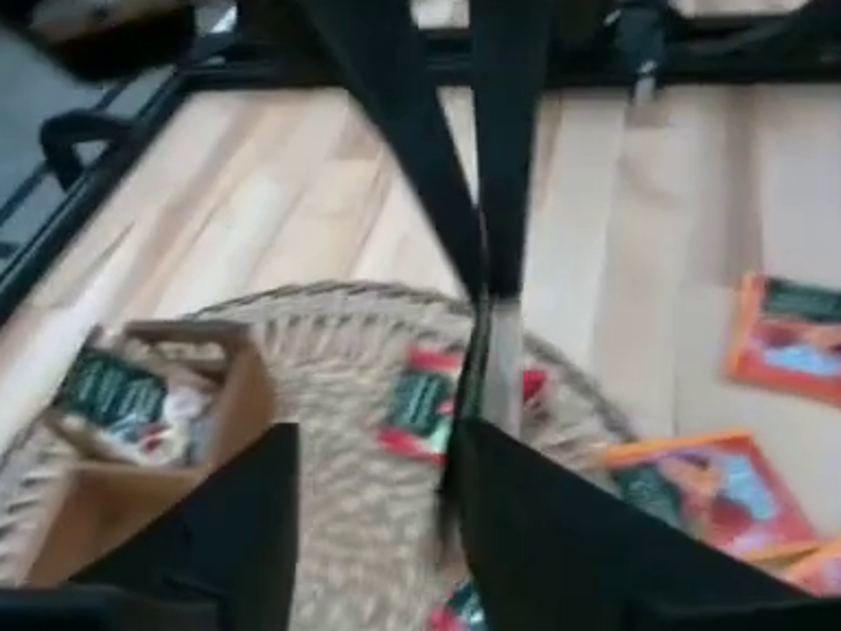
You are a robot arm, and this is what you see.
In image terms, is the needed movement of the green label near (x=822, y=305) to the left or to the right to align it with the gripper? Left
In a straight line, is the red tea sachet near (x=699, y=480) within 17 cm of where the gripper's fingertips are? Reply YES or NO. NO
